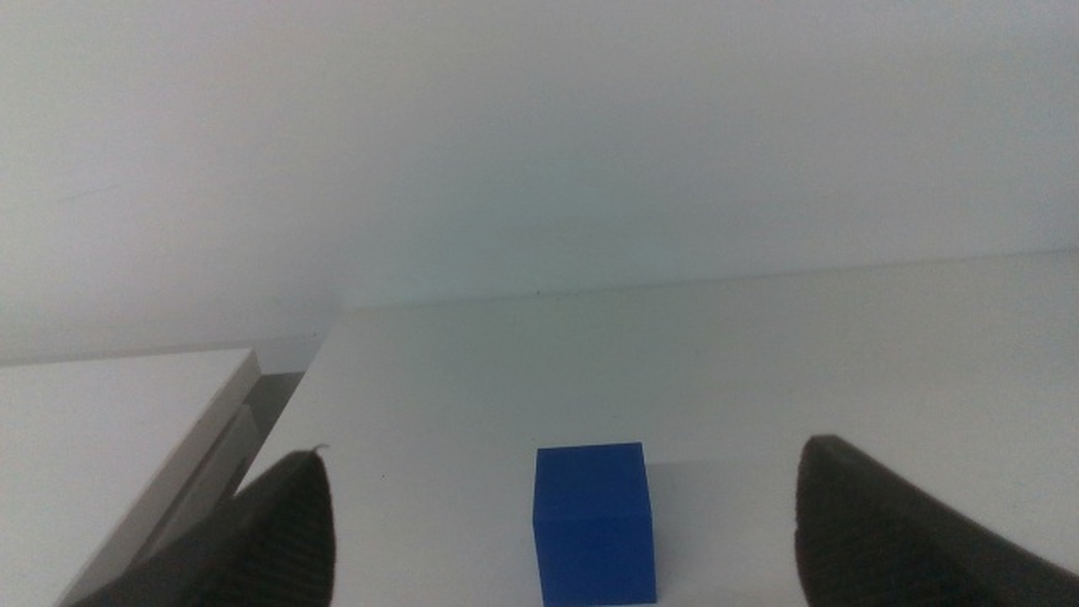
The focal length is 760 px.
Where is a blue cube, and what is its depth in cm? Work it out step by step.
Location: (590, 504)
Endpoints: (535, 530), (651, 522)
Size in the image = √((651 - 535)² + (530 - 522)²) = 116 px
True size ≈ 4.7 cm
Distance from the camera = focal length × true size / size in the image = 760 × 4.7 / 116 = 30.8 cm
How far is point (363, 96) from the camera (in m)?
0.565
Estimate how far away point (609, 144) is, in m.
0.577
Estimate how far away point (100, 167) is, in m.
0.593
